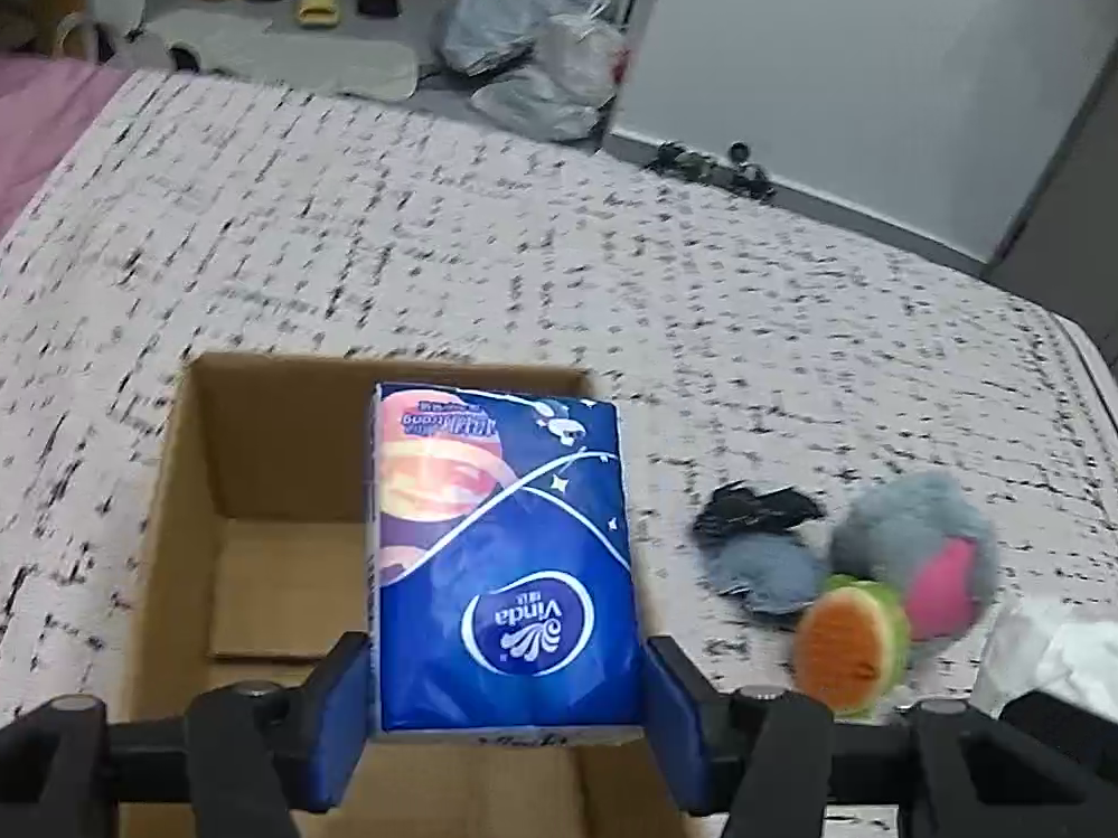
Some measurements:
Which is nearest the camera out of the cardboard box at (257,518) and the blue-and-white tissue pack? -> The blue-and-white tissue pack.
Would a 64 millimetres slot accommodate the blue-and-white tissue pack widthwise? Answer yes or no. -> Yes.
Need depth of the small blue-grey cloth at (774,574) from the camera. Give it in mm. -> ~379 millimetres.
